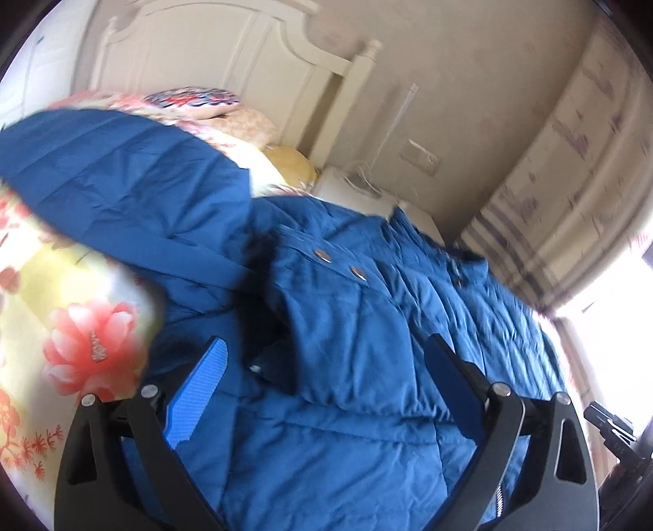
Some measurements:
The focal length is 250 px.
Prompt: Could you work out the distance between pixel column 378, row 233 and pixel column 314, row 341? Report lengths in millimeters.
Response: approx. 202 mm

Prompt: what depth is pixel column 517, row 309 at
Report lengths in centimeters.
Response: approx. 32.9 cm

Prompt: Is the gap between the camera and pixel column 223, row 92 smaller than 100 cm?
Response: yes

